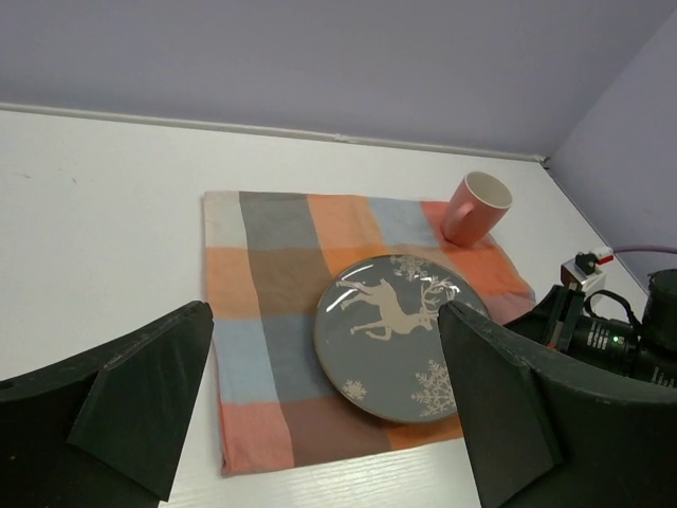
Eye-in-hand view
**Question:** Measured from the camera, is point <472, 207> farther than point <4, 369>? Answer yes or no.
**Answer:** Yes.

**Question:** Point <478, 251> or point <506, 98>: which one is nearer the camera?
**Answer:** Point <478, 251>.

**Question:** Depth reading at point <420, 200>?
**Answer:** 71.3 cm.

